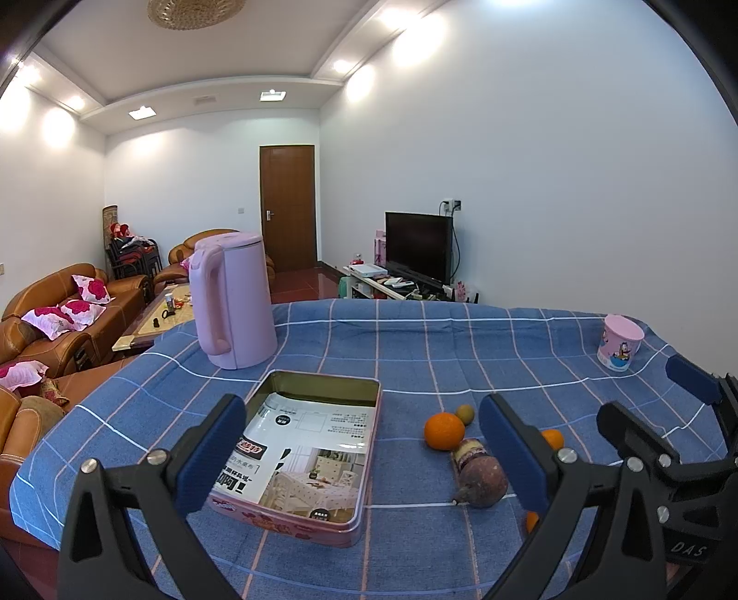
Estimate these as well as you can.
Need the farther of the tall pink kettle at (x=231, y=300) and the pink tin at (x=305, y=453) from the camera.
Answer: the tall pink kettle
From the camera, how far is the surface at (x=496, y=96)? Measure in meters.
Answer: 1.107 m
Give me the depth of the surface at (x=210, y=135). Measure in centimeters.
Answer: 314.0 cm
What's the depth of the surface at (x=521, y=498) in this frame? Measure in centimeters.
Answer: 6.4 cm
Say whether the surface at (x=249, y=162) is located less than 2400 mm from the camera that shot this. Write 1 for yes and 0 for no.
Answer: 0
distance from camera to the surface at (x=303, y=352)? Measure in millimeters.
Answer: 499 mm
